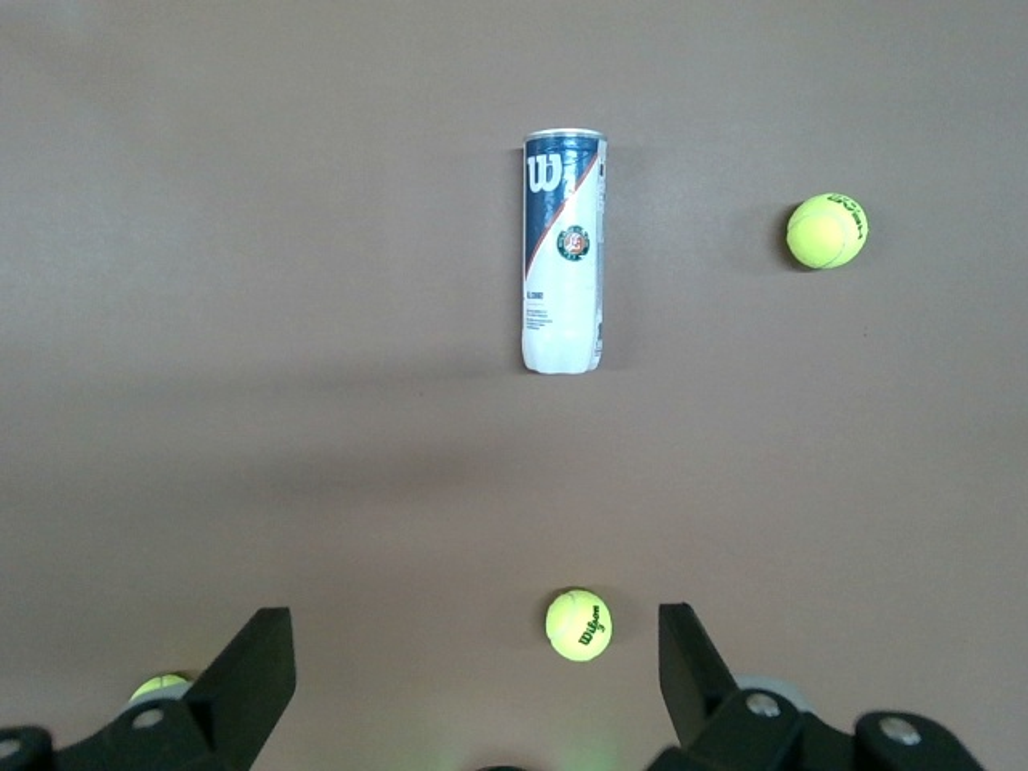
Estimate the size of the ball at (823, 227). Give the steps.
Physical size ≈ 6.3 cm
Endpoints: (801, 205), (851, 255)
Apparent size = √((851 − 801)² + (255 − 205)²) = 71 px
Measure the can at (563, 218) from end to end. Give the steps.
Physical size ≈ 21.0 cm
Endpoints: (561, 373), (565, 129)
Apparent size = √((565 − 561)² + (373 − 129)²) = 244 px
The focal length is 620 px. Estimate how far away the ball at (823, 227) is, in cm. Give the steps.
Depth = focal length × physical size / apparent size = 620 × 6.3 / 71 = 55.0 cm
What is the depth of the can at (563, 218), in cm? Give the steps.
Depth = focal length × physical size / apparent size = 620 × 21.0 / 244 = 53.4 cm
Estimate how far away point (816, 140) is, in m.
0.58
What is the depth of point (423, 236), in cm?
60.7
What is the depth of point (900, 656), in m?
0.68
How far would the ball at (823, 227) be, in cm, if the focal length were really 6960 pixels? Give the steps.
Depth = focal length × physical size / apparent size = 6960 × 6.3 / 71 = 617.6 cm
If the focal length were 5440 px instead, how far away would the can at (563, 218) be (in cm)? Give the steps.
Depth = focal length × physical size / apparent size = 5440 × 21.0 / 244 = 468.2 cm
